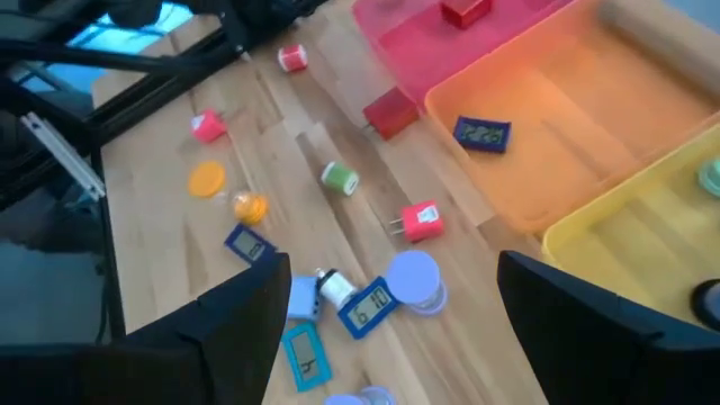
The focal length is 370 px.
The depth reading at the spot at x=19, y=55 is 49cm.
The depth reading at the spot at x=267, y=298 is 9cm.
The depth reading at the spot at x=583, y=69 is 43cm.
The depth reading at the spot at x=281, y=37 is 61cm.
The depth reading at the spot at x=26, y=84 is 55cm.
